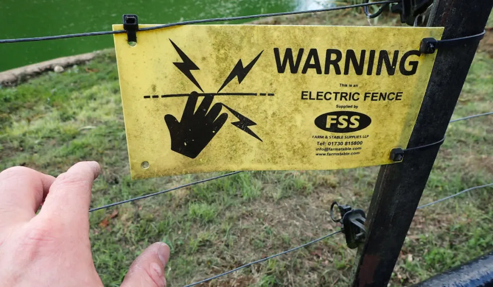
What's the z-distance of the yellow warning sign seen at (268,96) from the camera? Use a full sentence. The yellow warning sign seen at (268,96) appears at a camera distance of 285 mm.
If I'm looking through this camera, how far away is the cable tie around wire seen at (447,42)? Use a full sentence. The z-distance from the camera to the cable tie around wire seen at (447,42) is 280 mm.
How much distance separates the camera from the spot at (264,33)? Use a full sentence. From where the picture was taken, the spot at (264,33) is about 268 mm away.
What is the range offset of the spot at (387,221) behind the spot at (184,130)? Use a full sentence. The front-to-back separation from the spot at (184,130) back to the spot at (387,221) is 59 mm.
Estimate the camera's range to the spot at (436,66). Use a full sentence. The depth at the spot at (436,66) is 290 mm.
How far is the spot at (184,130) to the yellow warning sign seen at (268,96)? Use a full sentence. Measured point to point, the spot at (184,130) and the yellow warning sign seen at (268,96) are 59 mm apart.
